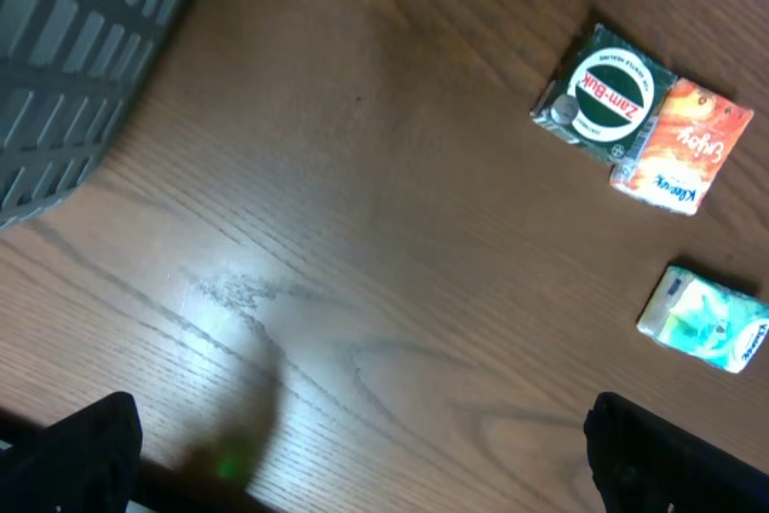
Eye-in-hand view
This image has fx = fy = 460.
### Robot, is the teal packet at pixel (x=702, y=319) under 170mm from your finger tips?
no

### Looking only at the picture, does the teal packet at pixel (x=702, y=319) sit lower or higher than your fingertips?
higher

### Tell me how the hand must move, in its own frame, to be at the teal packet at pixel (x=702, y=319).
right: 238mm, down: 106mm, forward: 196mm

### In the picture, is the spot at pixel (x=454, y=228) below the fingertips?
no

